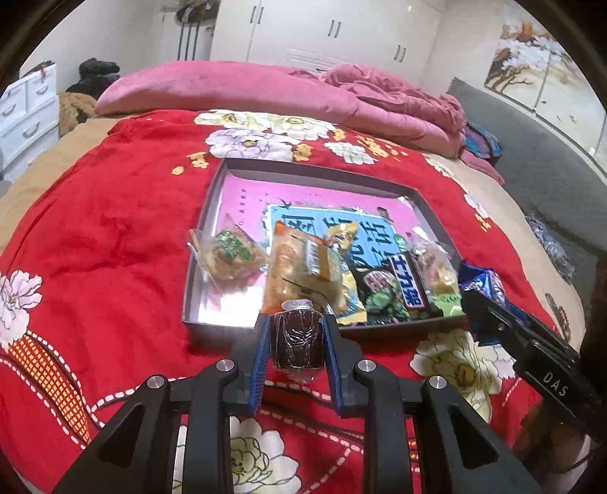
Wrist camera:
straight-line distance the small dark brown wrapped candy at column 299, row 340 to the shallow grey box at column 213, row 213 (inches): 7.1
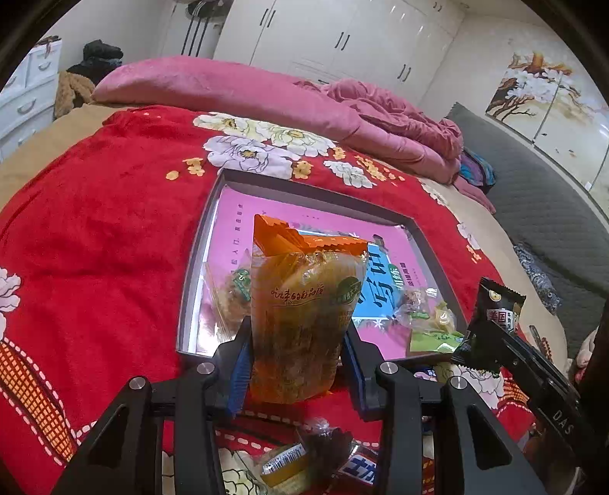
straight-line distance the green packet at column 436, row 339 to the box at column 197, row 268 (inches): 9.5
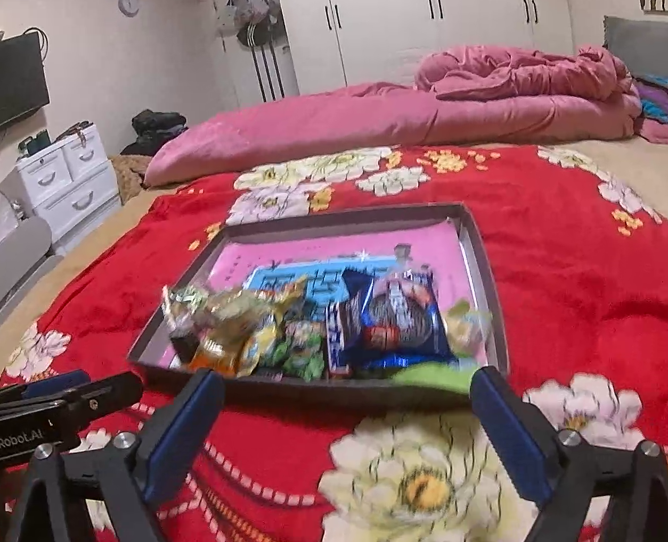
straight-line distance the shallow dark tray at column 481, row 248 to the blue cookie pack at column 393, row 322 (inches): 5.3
